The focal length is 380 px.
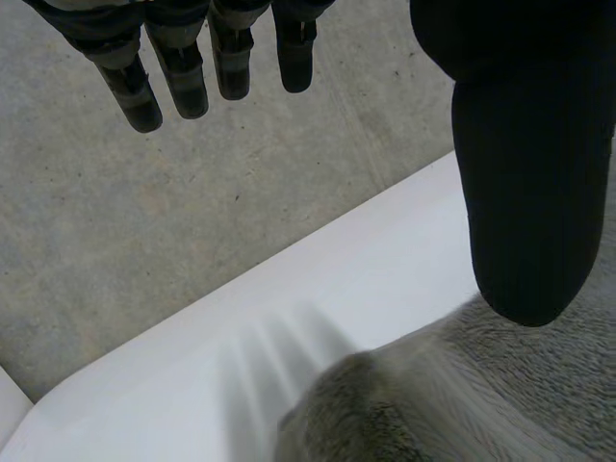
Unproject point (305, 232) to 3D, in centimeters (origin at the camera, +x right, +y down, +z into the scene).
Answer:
(-0.5, -0.3, 57.3)

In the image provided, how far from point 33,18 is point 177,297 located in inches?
14.90

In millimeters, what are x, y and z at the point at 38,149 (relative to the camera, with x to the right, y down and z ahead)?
(-329, -103, 456)

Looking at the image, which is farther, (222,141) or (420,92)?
(420,92)

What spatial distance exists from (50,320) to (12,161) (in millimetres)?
205

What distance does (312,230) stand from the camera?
575 mm

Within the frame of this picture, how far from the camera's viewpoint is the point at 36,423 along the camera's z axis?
0.410 metres

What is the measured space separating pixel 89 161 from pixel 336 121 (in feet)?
1.114

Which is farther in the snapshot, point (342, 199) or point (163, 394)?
point (342, 199)

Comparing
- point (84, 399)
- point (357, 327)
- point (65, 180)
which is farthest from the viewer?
point (65, 180)

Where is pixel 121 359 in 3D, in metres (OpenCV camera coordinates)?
(-0.230, 0.154, 0.462)

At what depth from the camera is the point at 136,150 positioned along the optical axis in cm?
48.8

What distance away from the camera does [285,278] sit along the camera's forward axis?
0.453 metres

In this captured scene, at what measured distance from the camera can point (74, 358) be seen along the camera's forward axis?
502mm

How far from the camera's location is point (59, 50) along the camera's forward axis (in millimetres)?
448

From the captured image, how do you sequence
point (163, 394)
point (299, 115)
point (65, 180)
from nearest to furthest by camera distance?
point (163, 394)
point (65, 180)
point (299, 115)

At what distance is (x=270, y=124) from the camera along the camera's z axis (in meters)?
0.535

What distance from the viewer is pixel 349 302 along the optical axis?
12.63 inches

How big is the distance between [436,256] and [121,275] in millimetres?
405

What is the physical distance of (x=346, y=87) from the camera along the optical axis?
56.1 centimetres

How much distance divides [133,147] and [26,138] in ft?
0.389

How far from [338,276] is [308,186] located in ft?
0.713

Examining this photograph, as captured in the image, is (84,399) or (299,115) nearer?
(84,399)
